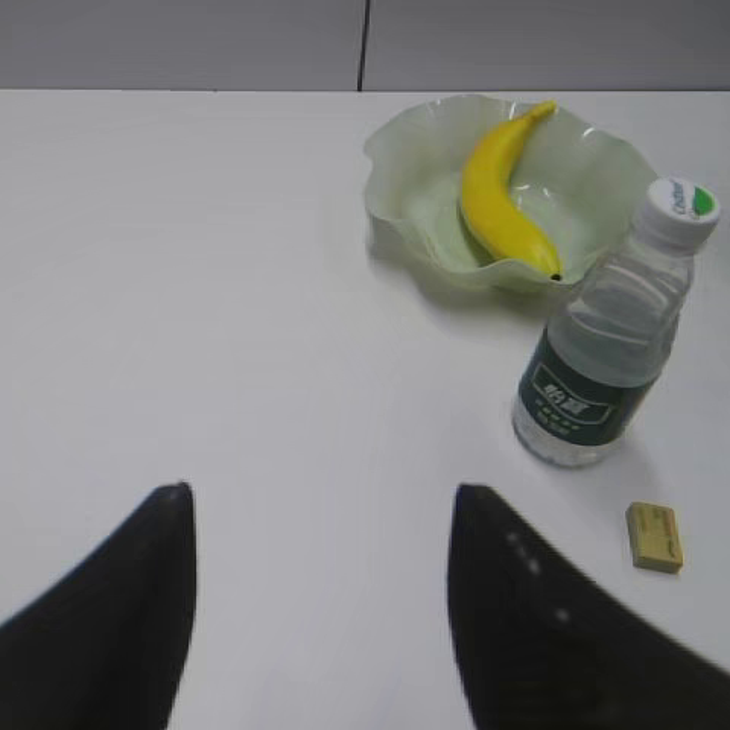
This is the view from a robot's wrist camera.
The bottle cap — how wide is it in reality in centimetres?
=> 2.7 centimetres
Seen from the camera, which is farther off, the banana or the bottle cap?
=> the banana
